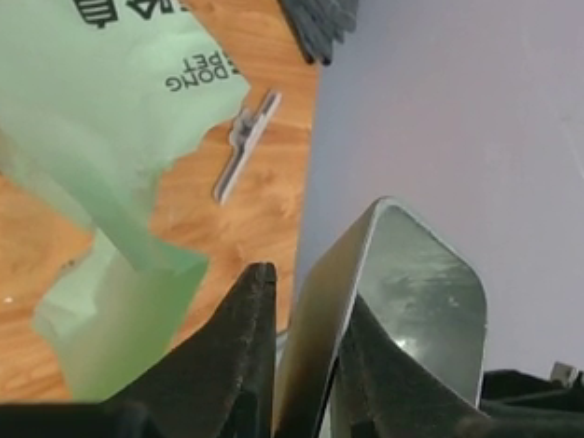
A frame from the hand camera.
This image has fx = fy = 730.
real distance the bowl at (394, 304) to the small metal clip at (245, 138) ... 56 cm
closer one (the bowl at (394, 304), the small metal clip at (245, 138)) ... The bowl
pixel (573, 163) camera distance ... 84 cm
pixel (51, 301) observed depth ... 39 cm
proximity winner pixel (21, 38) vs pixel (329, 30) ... Pixel (21, 38)
